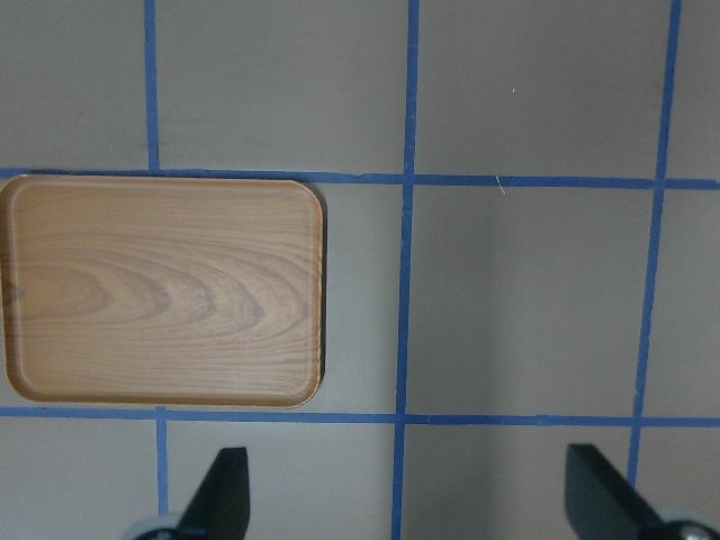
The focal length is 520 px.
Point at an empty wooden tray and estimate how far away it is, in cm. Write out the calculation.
Pixel: (164, 287)
Endpoints: (160, 404), (164, 178)
Apparent size = √((164 - 160)² + (404 - 178)²) = 226 px
Physical size ≈ 22.6 cm
Distance = focal length · physical size / apparent size = 520 · 22.6 / 226 = 52.0 cm
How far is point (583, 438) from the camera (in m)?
0.53
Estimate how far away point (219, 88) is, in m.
0.49
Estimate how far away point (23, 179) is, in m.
0.50
